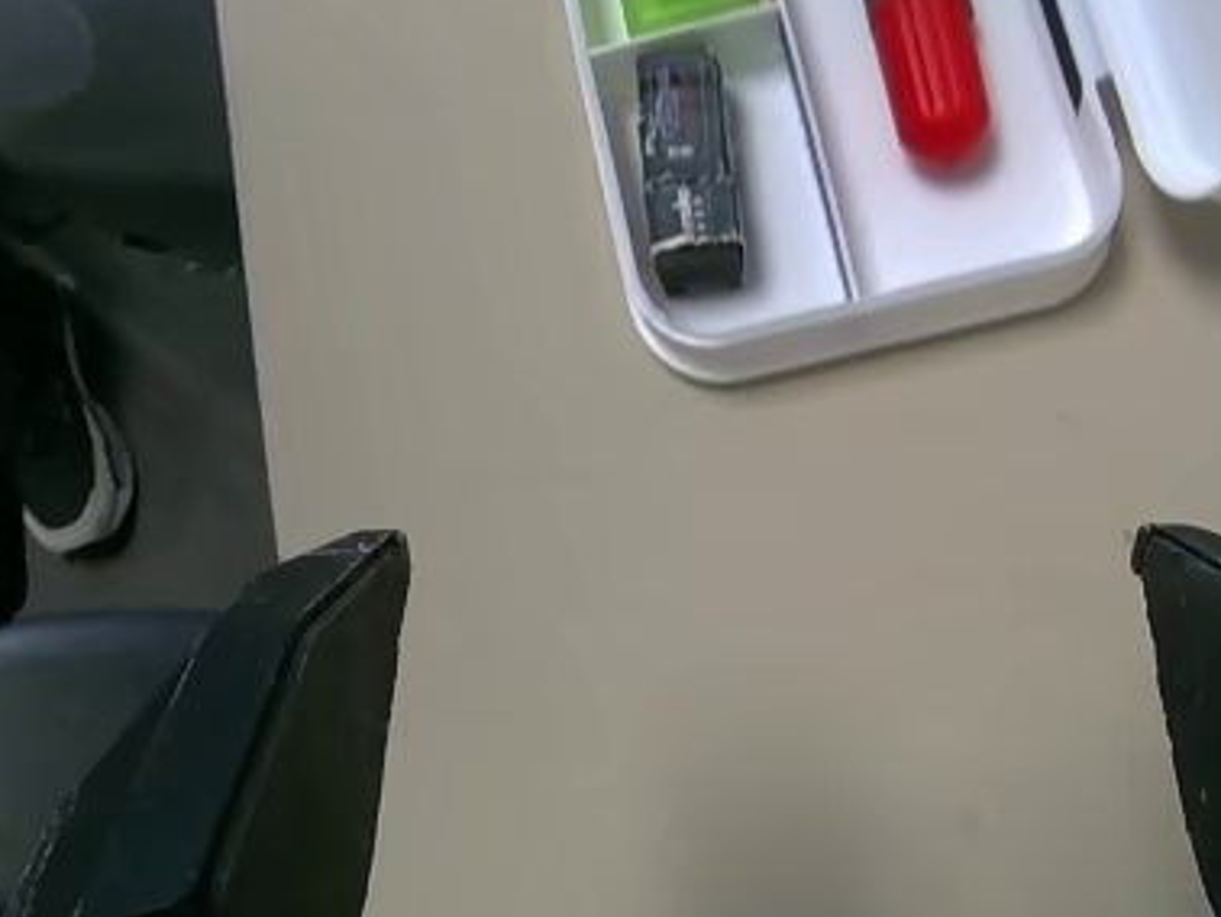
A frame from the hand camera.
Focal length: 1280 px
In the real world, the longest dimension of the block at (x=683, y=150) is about forty-six millimetres.
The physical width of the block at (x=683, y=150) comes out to seventeen millimetres.
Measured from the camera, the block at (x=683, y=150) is two hundred twenty-seven millimetres away.
